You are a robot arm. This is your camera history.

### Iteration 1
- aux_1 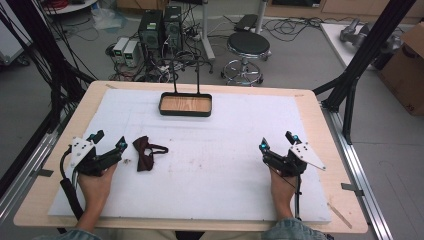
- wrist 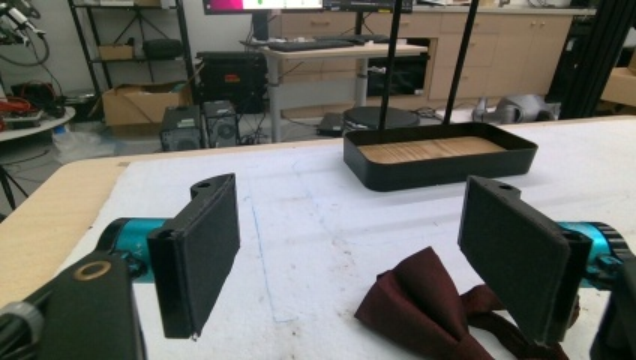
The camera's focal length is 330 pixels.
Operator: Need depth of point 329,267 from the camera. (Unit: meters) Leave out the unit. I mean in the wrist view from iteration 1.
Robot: 0.22
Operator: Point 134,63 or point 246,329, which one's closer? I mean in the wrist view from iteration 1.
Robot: point 246,329

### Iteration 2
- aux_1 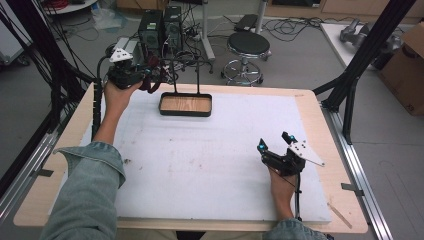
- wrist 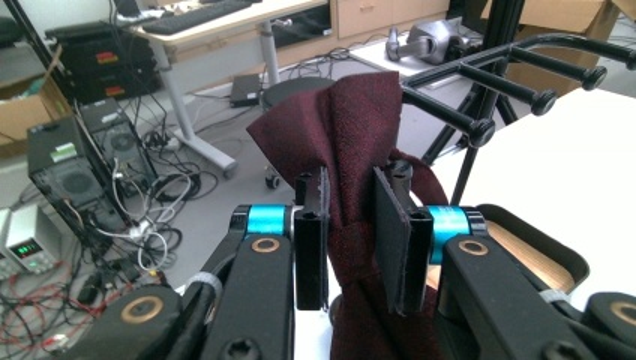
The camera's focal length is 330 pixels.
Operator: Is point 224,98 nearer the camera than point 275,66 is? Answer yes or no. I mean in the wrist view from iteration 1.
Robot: No
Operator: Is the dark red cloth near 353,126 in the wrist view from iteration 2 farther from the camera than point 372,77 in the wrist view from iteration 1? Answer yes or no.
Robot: No
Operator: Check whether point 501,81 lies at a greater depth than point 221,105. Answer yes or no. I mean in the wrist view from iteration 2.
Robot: No
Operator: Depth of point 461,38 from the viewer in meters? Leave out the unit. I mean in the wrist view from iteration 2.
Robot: 2.16
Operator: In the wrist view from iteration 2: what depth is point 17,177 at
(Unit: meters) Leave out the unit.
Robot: 1.67
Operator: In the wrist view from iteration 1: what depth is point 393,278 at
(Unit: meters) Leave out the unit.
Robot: 0.19
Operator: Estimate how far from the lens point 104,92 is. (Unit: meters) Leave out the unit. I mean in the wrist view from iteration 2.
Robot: 2.21
